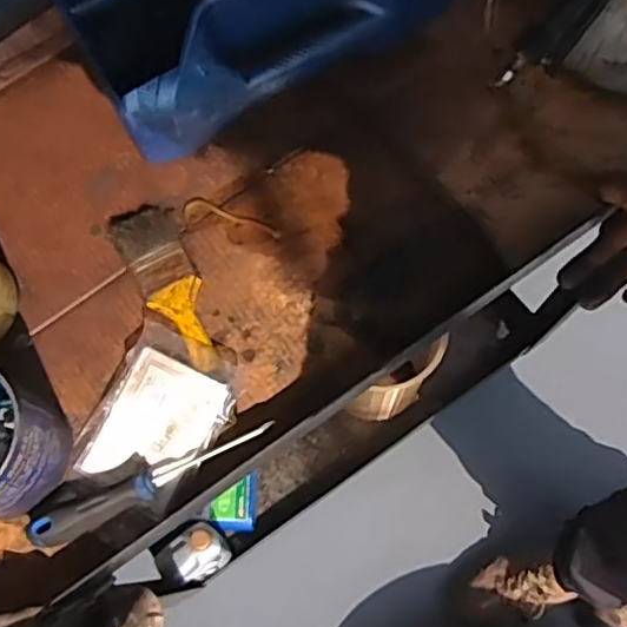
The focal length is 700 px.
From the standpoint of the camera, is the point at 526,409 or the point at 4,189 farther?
the point at 526,409

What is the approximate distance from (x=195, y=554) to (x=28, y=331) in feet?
1.905

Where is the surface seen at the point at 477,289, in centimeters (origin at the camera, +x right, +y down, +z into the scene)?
(12.4, -1.7, 55.1)

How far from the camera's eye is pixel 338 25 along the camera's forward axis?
569 mm

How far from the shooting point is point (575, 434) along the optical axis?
1298 mm

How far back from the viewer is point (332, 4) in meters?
0.560

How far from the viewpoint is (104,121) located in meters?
0.625

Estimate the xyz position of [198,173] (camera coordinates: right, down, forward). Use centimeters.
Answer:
(-10.0, -11.8, 60.7)

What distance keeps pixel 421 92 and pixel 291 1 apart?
0.145 meters

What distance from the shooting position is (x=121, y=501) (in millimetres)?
494

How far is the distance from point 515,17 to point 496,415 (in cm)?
80.2

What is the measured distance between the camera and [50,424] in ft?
1.613

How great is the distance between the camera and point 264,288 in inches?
22.42

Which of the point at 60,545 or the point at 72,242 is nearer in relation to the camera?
the point at 60,545

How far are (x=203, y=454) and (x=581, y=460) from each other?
3.186ft

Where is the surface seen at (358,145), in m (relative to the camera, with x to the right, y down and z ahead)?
(0.036, -0.140, 0.614)

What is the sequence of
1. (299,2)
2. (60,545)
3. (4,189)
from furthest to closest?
1. (4,189)
2. (299,2)
3. (60,545)

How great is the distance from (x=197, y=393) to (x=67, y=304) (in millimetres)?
142

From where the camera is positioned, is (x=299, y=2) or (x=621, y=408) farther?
(x=621, y=408)

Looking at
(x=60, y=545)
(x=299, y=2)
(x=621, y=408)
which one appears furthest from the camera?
(x=621, y=408)

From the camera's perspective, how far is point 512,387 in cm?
131.7

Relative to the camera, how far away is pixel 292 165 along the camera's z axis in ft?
1.991

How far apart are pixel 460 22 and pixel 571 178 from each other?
184 millimetres
